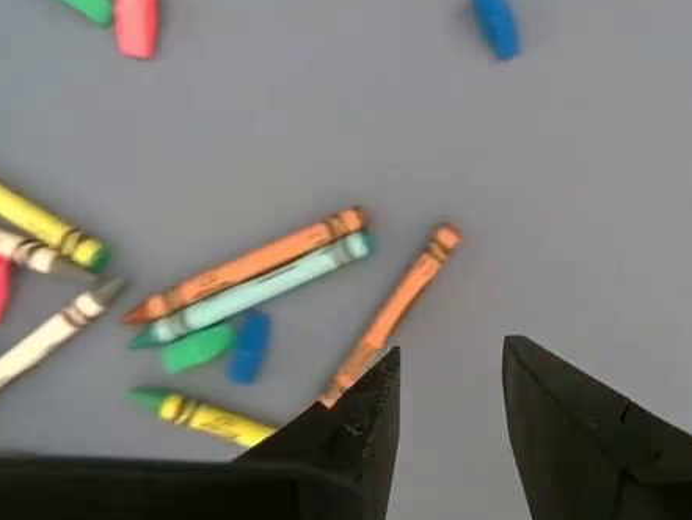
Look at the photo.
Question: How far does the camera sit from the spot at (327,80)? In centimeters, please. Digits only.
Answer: 18.1

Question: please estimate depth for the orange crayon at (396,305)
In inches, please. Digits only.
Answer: 7.0

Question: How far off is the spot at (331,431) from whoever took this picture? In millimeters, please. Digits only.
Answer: 65

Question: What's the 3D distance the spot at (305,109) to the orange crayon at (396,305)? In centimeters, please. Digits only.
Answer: 7.6

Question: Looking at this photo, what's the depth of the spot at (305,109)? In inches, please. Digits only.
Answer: 7.1

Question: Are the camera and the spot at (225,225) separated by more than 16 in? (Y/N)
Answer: N

